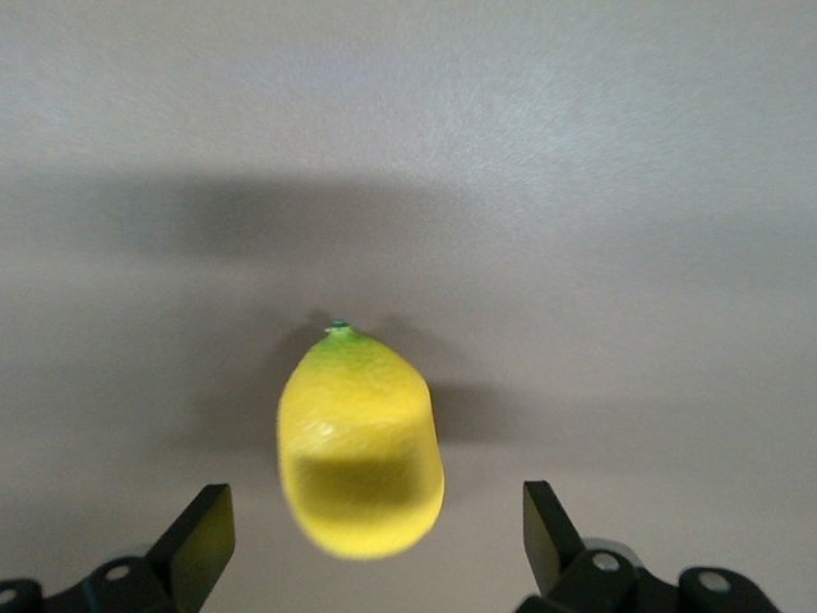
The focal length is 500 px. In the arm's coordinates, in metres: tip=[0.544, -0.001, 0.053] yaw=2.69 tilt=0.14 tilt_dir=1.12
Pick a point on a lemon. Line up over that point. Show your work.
Lemon: at (363, 443)
Going straight down, the gripper lands at: (378, 488)
Error right in the image ≈ -0.004 m
Error up in the image ≈ 0.018 m
Image right, in the arm's axes = (cos(yaw), sin(yaw)) = (cos(2.69), sin(2.69)) = (-0.900, 0.436)
Image up, in the arm's axes = (-sin(yaw), cos(yaw)) = (-0.436, -0.900)
Move = error right × image right + error up × image up = -0.004 × (-0.900, 0.436) + 0.018 × (-0.436, -0.900) = (-0.004, -0.018) m
Goal = tip + move = (0.544, -0.001) + (-0.004, -0.018) = (0.540, -0.019) m
Distance to move = √((-0.004)² + (-0.018)²) = 0.018 m
Lined up to begin with (within 0.02 m)? 0.018 < 0.02, so yes
